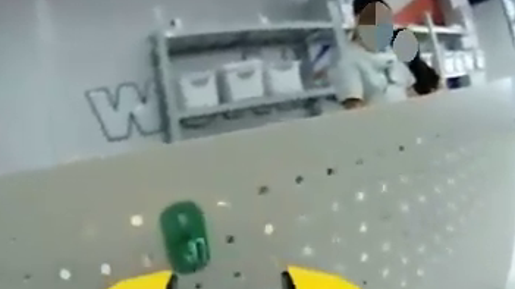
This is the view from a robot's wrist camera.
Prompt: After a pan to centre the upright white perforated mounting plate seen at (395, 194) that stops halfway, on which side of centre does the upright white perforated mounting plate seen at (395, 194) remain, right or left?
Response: Right

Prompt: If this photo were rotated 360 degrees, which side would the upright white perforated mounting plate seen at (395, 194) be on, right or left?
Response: Right

